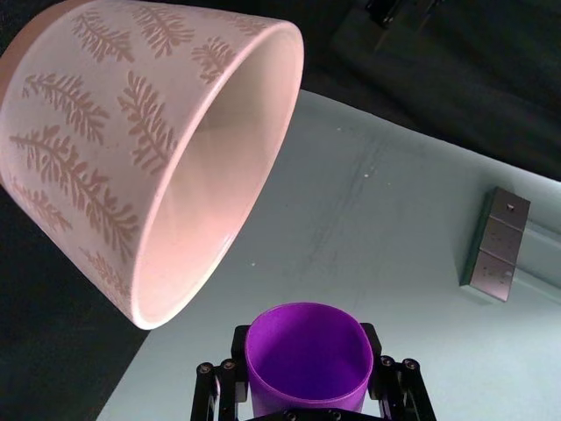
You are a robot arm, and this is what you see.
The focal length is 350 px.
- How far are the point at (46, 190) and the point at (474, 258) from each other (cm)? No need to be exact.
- ~84 centimetres
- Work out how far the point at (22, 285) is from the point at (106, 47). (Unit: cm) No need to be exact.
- ~14 centimetres
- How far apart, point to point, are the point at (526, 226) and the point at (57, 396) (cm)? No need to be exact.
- ~95 centimetres
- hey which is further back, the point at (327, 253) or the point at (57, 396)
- The point at (327, 253)
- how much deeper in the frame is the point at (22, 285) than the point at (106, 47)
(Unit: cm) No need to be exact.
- ~7 centimetres
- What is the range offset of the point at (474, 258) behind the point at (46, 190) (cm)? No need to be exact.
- ~66 centimetres
